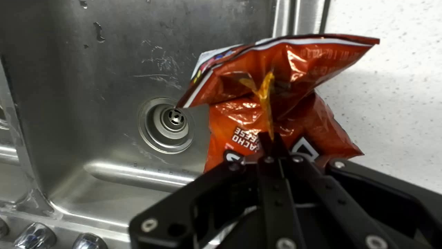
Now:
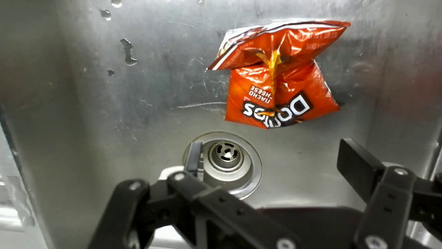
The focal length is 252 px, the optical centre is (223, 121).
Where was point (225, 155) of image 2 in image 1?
[174, 119]
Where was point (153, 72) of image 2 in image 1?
[116, 48]
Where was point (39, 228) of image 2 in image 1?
[26, 148]
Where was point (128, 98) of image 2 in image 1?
[98, 66]
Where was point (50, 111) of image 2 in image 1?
[39, 69]
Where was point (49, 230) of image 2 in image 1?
[33, 152]
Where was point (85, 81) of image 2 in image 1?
[67, 51]
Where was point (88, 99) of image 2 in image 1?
[69, 65]
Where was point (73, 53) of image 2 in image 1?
[59, 30]
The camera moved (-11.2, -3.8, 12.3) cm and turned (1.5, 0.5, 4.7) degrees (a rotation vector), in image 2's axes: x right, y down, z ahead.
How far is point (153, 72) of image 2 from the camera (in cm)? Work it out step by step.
Same point in image 1: (116, 48)
Lens distortion: small
Without the rotation = (116, 48) rotated by (-1.5, -0.5, -4.7) degrees = (109, 64)
Shift in x = 109 - 153 = -44 px
Pixels from centre = 109 - 223 = -114 px
Depth = (focal length · move right - pixels from centre · move ahead) / shift = (252 · (-11.2) - (-114) · 12.3) / (-44) = (-2822.4 - (-1402.2)) / (-44) = -1420.2 / (-44) = 32.3 cm
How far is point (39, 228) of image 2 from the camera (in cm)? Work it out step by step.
Same point in image 1: (26, 148)
Lens distortion: small
Without the rotation = (26, 148) rotated by (-1.5, -0.5, -4.7) degrees = (25, 171)
Shift in y = 171 - 228 = -57 px
Pixels from centre = 171 - 121 = 50 px
Depth = (focal length · move down - pixels from centre · move ahead) / shift = (252 · (-3.8) - 50 · 12.3) / (-57) = (-957.6 - 615) / (-57) = -1572.6 / (-57) = 27.6 cm
